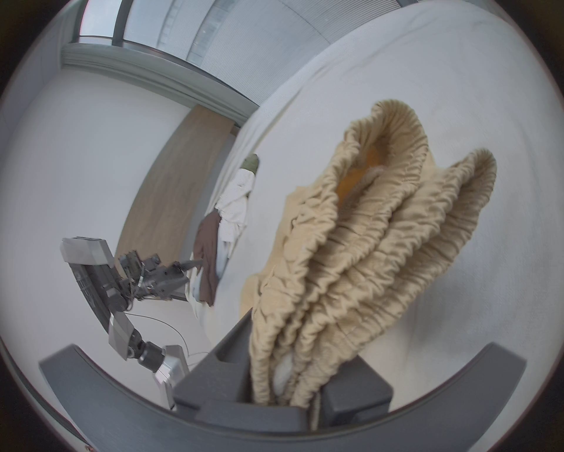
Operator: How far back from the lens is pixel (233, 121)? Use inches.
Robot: 46.8 inches from the camera.
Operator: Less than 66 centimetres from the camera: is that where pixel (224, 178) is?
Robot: No
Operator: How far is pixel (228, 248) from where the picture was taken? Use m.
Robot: Somewhere near 0.443 metres.
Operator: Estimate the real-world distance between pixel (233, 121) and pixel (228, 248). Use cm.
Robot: Somewhere around 129.6 centimetres.
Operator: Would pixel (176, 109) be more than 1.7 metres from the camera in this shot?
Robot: No
